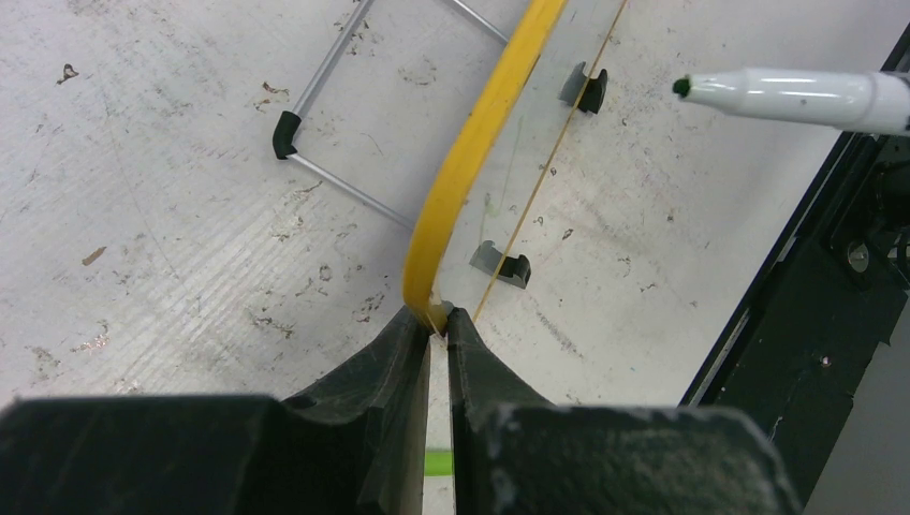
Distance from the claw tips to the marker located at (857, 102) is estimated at 11.2 cm.
